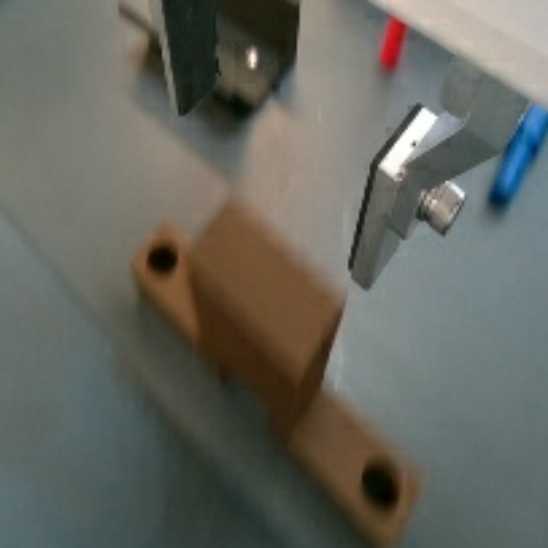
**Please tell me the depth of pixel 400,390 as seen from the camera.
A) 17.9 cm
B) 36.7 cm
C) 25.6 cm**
C

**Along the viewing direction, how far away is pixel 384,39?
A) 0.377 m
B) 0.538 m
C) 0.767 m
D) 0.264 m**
A

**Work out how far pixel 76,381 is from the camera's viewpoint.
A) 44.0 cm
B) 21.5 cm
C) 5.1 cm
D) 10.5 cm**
B

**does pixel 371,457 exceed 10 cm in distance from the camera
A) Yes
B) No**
A

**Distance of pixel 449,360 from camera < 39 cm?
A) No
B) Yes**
B

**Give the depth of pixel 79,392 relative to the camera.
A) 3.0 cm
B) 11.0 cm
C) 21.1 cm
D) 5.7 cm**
C

